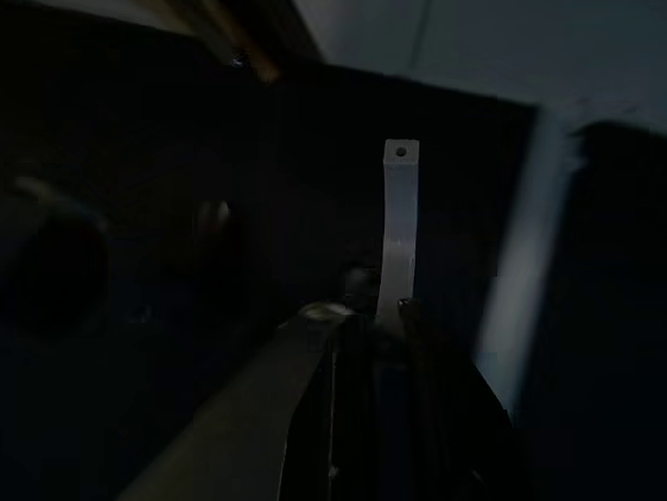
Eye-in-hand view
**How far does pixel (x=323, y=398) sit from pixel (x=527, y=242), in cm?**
Straight line: 53.8 cm.

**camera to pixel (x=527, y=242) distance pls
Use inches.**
The camera is 22.2 in from pixel (x=527, y=242).

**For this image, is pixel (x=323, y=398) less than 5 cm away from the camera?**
No

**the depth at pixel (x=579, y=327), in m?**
Pixel (x=579, y=327) sits about 0.556 m away.

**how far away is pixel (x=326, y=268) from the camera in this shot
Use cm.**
Roughly 60.4 cm from the viewpoint.

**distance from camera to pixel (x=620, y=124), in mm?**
That's 550 mm.

